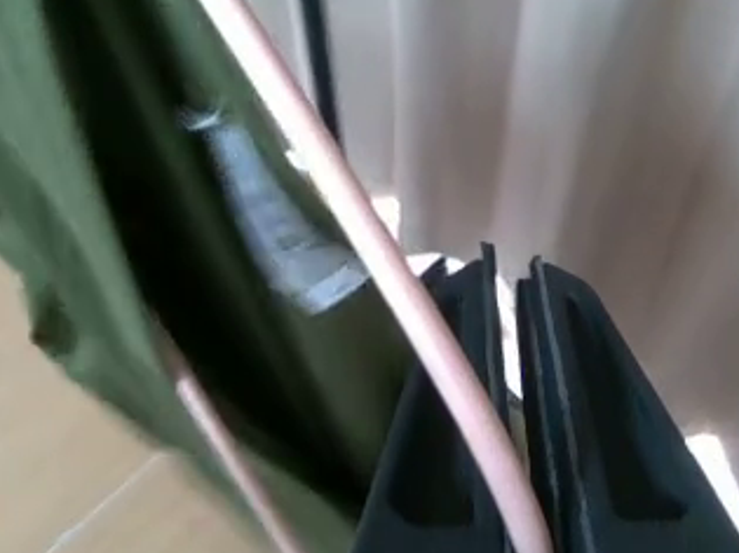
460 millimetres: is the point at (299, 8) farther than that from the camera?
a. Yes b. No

a.

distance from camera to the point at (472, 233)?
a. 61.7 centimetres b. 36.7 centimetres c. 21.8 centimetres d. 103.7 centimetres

d.

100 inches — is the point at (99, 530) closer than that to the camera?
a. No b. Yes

b.

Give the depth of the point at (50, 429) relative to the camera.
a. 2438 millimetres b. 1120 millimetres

b.

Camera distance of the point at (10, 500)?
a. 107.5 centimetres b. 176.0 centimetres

a.

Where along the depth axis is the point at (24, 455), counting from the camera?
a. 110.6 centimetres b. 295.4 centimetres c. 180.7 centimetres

a.

